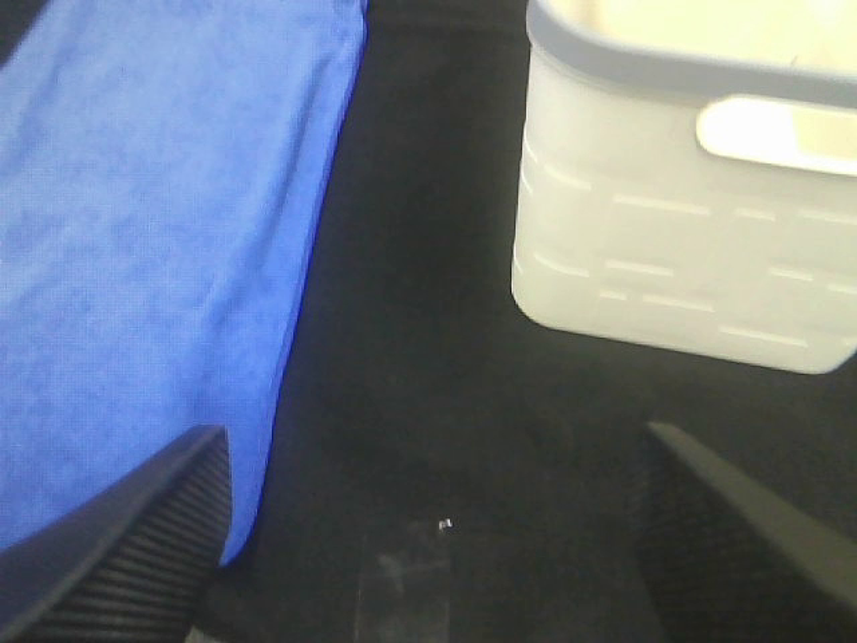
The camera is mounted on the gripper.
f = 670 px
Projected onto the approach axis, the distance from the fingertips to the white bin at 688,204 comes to 22.6 cm.
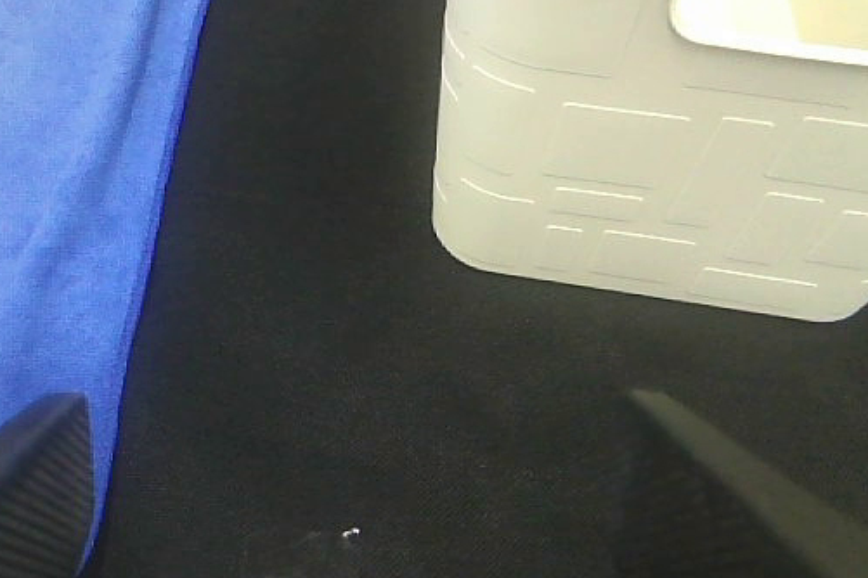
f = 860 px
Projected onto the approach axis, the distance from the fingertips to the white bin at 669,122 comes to 22.5 cm.
